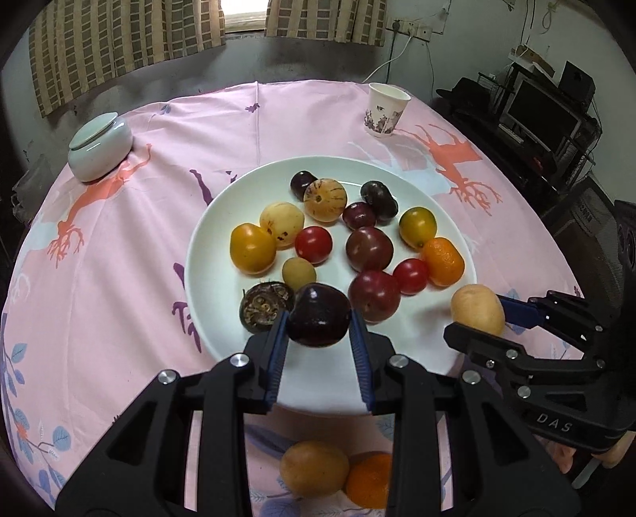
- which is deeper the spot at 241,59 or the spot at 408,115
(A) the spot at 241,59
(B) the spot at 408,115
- A
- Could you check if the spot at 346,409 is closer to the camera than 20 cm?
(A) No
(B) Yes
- B
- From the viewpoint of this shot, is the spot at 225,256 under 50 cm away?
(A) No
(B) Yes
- B
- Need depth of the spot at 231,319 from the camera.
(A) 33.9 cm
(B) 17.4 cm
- B
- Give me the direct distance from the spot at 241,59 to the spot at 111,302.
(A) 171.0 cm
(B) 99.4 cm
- B
